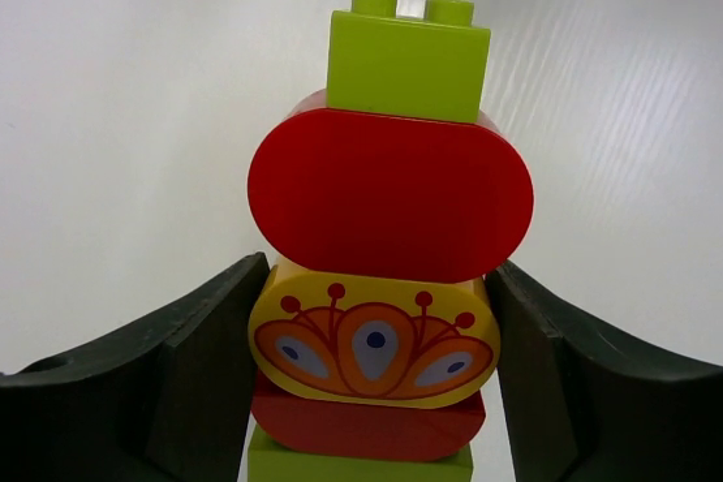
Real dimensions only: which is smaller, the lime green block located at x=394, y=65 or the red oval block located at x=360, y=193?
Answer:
the lime green block
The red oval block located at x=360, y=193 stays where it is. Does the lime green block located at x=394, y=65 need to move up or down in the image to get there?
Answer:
down
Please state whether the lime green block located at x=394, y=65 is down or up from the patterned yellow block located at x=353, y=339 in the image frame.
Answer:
up
